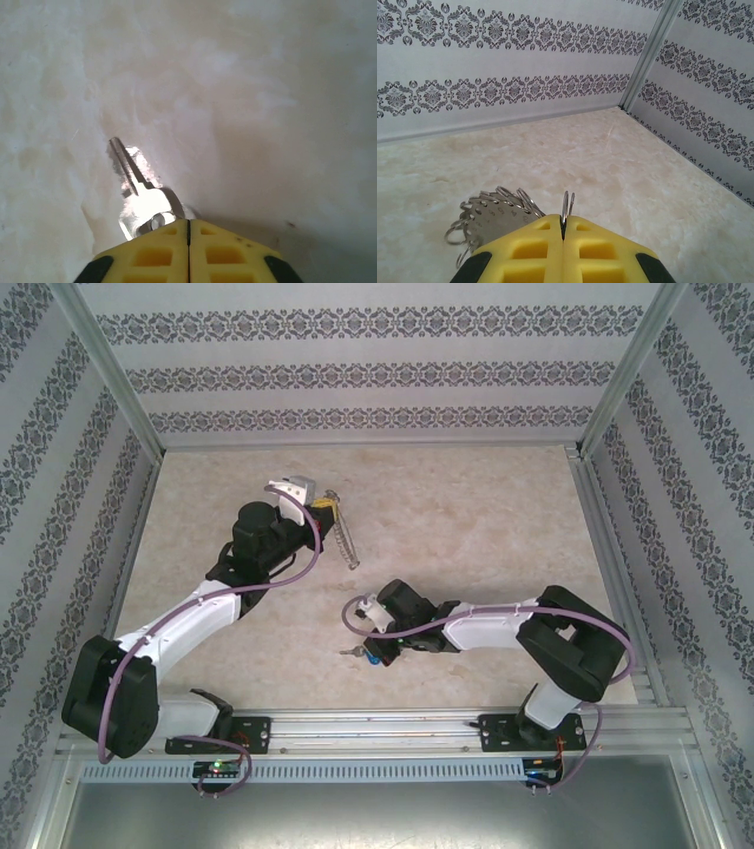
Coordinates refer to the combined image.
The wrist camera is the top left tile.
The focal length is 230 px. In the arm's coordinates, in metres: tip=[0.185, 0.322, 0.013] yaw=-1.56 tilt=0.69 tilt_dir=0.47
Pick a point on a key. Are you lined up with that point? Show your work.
Key: at (137, 184)
Going straight down, the gripper lands at: (192, 230)
Error right in the image ≈ -0.026 m
Error up in the image ≈ 0.018 m
Image right, in the arm's axes = (cos(yaw), sin(yaw)) = (cos(-1.56), sin(-1.56)) = (0.011, -1.000)
Image up, in the arm's axes = (-sin(yaw), cos(yaw)) = (1.000, 0.011)
Move = error right × image right + error up × image up = -0.026 × (0.011, -1.000) + 0.018 × (1.000, 0.011) = (0.018, 0.026) m
Goal = tip + move = (0.185, 0.322) + (0.018, 0.026) = (0.203, 0.348) m
Distance to move = √(0.018² + 0.026²) = 0.032 m
Lined up (within 0.02 m)? 0.032 ≥ 0.02, so no
